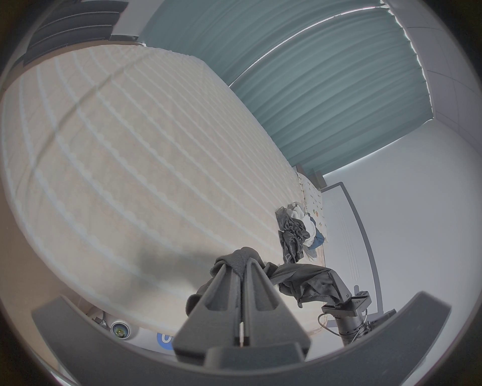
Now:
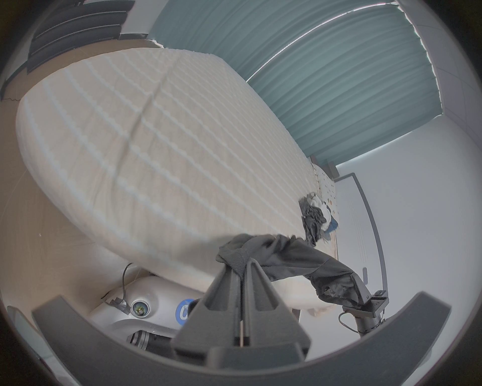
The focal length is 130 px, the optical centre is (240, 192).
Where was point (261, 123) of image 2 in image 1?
[235, 123]
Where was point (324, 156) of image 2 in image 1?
[311, 166]
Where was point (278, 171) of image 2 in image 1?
[248, 176]
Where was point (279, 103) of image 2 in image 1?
[264, 108]
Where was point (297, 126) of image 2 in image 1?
[282, 133]
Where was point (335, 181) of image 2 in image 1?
[322, 191]
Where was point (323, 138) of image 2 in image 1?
[310, 146]
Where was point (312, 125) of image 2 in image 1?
[298, 133]
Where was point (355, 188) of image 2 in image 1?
[344, 198]
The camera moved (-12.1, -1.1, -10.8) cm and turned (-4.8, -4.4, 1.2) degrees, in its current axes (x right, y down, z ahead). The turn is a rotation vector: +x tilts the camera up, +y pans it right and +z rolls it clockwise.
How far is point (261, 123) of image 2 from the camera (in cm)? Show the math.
Match in image 1: (235, 123)
Lens distortion: too large to triangulate
Estimated depth: about 78.0 cm
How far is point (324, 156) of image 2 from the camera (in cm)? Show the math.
Match in image 1: (311, 166)
Lens distortion: too large to triangulate
Estimated depth: about 173.9 cm
